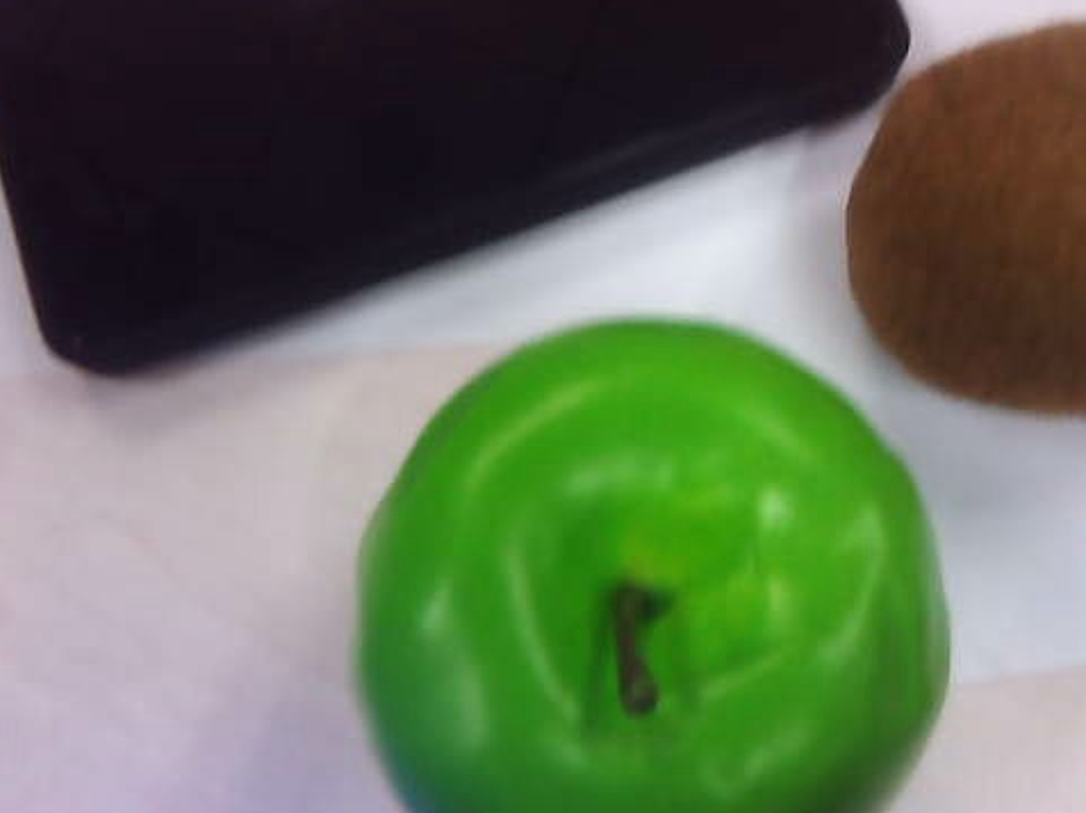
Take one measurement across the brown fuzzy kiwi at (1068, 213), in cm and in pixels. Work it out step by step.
Real span ≈ 5.6 cm
Endpoints: (1068, 26), (1068, 411)
Span in pixels = 411 - 26 = 385 px
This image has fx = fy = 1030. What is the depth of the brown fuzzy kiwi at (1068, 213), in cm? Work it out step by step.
Depth = focal length · real span / span in pixels = 1030 · 5.6 / 385 = 15.0 cm
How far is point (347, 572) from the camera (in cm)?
19.2
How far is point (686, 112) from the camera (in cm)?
19.0
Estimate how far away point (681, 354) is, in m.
0.130
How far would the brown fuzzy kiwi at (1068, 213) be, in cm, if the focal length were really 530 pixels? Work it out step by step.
Depth = focal length · real span / span in pixels = 530 · 5.6 / 385 = 7.7 cm
